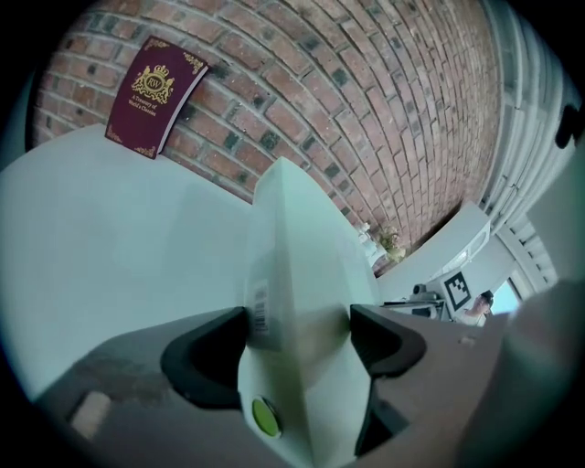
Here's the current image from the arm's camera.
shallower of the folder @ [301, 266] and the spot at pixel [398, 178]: folder @ [301, 266]
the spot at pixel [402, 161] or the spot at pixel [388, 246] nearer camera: spot at pixel [402, 161]
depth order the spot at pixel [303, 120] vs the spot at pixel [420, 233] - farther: spot at pixel [420, 233]
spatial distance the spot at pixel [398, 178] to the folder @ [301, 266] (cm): 60.9
